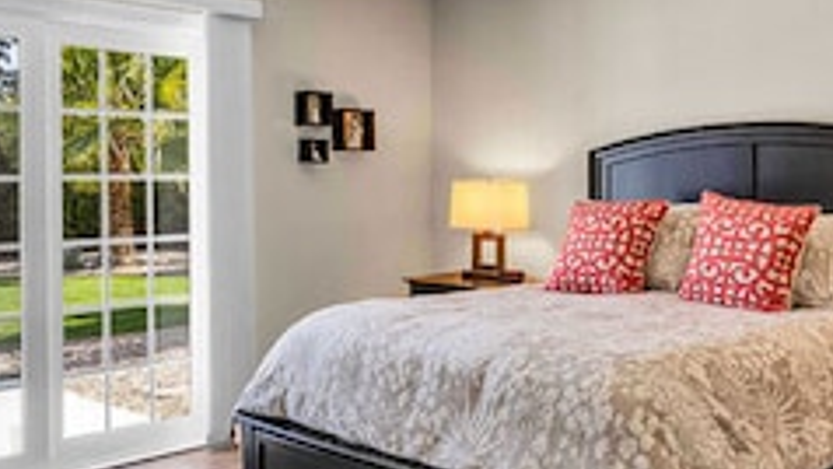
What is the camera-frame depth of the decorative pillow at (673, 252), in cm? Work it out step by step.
Edge pixels: (684, 202), (660, 290)
True span across the line of sight: about 36.8 cm
Span in pixels = sqrt((684 - 660)^2 + (290 - 202)^2) = 91 px
Focal length: about 1020 px
Distance from the camera = focal length * true span / span in pixels = 1020 * 36.8 / 91 = 412.5 cm
